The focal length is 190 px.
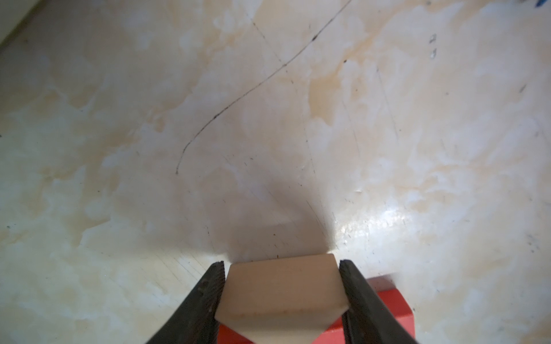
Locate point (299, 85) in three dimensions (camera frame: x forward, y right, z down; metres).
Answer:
(0.086, 0.010, -0.033)

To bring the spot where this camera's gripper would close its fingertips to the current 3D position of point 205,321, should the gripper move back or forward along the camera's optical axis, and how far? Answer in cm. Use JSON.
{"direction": "back", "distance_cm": 2.3}

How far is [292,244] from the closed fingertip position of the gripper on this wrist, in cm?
1.7

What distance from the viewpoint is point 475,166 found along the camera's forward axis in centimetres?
9.7

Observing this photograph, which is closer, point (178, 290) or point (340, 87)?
point (340, 87)

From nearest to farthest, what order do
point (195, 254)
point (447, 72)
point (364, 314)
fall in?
point (364, 314) < point (447, 72) < point (195, 254)

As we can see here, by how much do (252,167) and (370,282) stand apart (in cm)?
9.4

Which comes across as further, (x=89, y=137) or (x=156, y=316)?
(x=156, y=316)

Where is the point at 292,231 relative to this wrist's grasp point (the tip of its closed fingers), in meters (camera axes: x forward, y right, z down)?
(0.009, 0.008, -0.017)

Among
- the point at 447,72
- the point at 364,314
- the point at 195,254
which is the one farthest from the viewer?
the point at 195,254

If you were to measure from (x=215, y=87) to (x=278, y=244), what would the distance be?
8.1 centimetres

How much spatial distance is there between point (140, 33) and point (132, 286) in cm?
12.5

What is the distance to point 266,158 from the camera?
0.309ft

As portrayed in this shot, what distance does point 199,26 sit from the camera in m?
0.08

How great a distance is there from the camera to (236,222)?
0.335 ft

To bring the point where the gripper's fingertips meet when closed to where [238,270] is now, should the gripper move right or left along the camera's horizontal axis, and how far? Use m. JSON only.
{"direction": "left", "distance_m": 0.020}

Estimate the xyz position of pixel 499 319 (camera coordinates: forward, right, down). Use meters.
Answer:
(0.121, 0.140, 0.092)

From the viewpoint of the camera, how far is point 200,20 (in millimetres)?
80

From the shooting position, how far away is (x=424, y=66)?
8.5 centimetres

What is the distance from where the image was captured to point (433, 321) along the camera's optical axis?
121 mm

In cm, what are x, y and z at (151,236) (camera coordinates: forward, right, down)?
(10.4, -6.8, 3.6)

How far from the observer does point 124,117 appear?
8.9 centimetres

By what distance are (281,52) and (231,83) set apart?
0.03 meters

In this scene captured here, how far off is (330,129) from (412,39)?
0.160 feet

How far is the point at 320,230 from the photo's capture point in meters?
0.10

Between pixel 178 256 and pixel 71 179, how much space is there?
6.4 cm
